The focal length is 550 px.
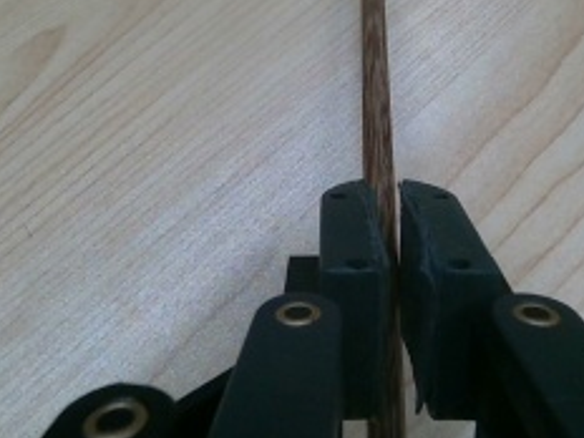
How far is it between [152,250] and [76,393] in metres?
0.035

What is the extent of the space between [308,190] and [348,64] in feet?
0.130

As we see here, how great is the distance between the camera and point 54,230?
0.451 ft

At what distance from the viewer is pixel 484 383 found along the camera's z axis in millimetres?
73

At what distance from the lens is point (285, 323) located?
0.071m

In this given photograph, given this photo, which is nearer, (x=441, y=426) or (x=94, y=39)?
(x=441, y=426)

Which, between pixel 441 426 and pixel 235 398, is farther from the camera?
pixel 441 426

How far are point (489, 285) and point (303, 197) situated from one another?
0.067 metres

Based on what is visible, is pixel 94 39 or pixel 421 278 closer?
pixel 421 278

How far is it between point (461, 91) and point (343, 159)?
38 millimetres

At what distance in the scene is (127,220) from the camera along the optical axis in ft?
0.450

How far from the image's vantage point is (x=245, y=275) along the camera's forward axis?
0.130 metres

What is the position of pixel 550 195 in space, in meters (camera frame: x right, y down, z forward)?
(0.064, -0.006, 0.131)

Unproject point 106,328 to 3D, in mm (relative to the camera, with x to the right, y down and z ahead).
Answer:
(-42, 25, 128)

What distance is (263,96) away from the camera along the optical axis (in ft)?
0.483

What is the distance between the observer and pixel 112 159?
14.3 cm

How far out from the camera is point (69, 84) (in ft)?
0.501

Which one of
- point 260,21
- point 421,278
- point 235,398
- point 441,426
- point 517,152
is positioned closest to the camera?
point 235,398

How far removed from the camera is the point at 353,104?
0.474ft

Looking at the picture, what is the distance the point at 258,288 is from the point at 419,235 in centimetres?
5.3

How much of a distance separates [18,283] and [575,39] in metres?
0.159

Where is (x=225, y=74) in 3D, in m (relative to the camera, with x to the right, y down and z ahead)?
(-0.018, -0.040, 0.151)

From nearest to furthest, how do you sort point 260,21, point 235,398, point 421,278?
point 235,398 → point 421,278 → point 260,21
